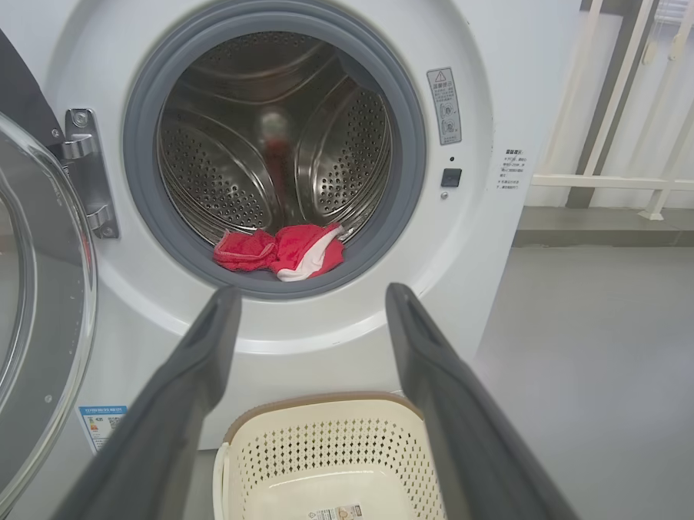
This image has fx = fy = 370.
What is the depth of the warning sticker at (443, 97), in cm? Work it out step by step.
Physical size ≈ 8.3 cm
Endpoints: (438, 69), (453, 143)
Apparent size = √((453 − 438)² + (143 − 69)²) = 76 px
Distance = focal length × physical size / apparent size = 370 × 8.3 / 76 = 40.4 cm
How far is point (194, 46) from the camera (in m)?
0.359
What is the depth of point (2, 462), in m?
0.261
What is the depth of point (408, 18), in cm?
36.9
